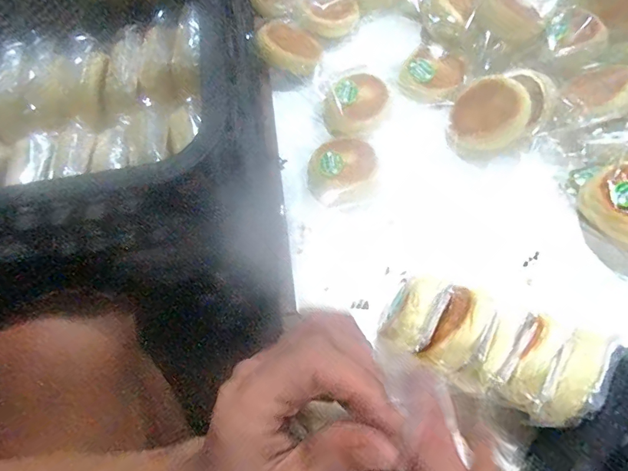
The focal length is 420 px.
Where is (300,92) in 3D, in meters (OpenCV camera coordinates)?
(-0.019, -0.193, 0.558)

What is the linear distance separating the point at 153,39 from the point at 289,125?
0.729ft

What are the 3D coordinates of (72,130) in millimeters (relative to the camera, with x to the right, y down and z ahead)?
(-188, -81, 317)

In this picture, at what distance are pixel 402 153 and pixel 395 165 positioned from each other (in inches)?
0.70

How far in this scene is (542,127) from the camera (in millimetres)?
497

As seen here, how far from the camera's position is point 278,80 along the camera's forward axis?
0.552 m

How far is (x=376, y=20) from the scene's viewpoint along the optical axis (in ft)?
1.999

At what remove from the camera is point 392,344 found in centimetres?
35.9

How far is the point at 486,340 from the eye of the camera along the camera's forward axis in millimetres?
342

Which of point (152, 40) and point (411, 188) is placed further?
point (411, 188)

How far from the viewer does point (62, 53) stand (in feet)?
1.095

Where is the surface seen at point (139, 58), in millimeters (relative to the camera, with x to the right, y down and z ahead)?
(-149, -151, 348)

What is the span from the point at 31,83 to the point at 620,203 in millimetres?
554

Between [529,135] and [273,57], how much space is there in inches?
13.12

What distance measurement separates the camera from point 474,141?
0.500 meters

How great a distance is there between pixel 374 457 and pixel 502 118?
0.442 m

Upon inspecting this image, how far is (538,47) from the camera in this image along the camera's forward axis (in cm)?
52.5

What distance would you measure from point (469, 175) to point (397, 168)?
8.5 cm

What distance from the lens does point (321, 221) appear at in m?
0.483

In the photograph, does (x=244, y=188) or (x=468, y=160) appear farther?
(x=468, y=160)
